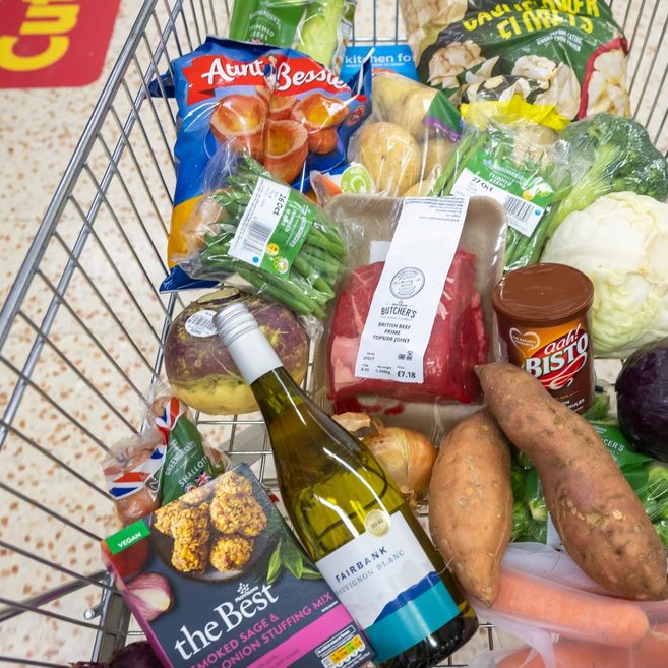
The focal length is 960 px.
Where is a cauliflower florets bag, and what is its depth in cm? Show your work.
Pixel: (523, 46)
Edges: (404, 22), (627, 61)
Size in the image = sqrt((627 - 404)^2 + (61 - 22)^2) = 226 px
Actual size ≈ 23.1 cm
Depth = focal length * actual size / size in the image = 960 * 23.1 / 226 = 98.1 cm
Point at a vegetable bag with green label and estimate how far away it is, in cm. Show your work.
Pixel: (266, 237)
Edges: (208, 171), (335, 293)
Size in the image = sqrt((335 - 208)^2 + (293 - 171)^2) = 176 px
Actual size ≈ 13.8 cm
Depth = focal length * actual size / size in the image = 960 * 13.8 / 176 = 75.3 cm
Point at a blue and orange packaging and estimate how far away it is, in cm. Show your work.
Pixel: (256, 123)
Edges: (160, 287), (368, 63)
Size in the image = sqrt((368 - 160)^2 + (287 - 63)^2) = 306 px
Actual size ≈ 28.3 cm
Depth = focal length * actual size / size in the image = 960 * 28.3 / 306 = 88.8 cm
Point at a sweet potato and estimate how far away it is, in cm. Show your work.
Pixel: (579, 487)
Edges: (495, 362), (657, 597)
Size in the image = sqrt((657 - 495)^2 + (597 - 362)^2) = 285 px
Actual size ≈ 19.4 cm
Depth = focal length * actual size / size in the image = 960 * 19.4 / 285 = 65.3 cm
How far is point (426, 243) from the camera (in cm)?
76.1
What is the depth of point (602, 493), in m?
0.65
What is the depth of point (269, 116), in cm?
88.0
